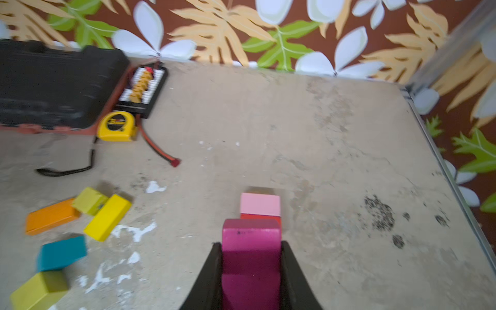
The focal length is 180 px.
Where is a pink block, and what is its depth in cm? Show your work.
Position in the image: (257, 203)
Edge pixels: (240, 202), (280, 206)
Size in the image = sqrt((280 - 240)^2 + (206 - 202)^2) = 40 px
Physical size: about 5.9 cm
Depth = focal length * physical size / size in the image = 180 * 5.9 / 40 = 26.6 cm
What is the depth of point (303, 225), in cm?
28.1
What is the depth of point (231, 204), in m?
0.290
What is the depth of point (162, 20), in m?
0.424
